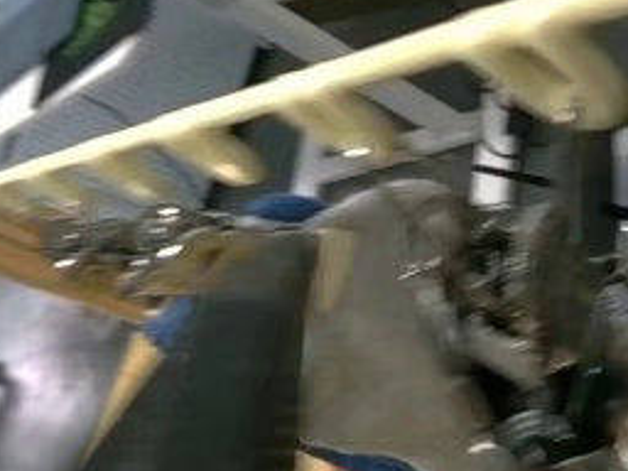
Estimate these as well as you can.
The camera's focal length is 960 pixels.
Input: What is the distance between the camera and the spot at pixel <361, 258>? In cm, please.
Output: Depth: 10.9 centimetres.
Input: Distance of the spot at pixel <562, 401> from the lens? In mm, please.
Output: Approximately 98 millimetres.
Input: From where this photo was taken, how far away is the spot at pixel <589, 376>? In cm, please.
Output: Maybe 9.5 centimetres.
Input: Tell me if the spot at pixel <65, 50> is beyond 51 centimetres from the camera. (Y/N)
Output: Y
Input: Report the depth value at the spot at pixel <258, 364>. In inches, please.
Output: The spot at pixel <258, 364> sits about 3.1 inches away.
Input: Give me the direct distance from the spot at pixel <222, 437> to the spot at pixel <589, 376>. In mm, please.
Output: My estimate is 41 millimetres.
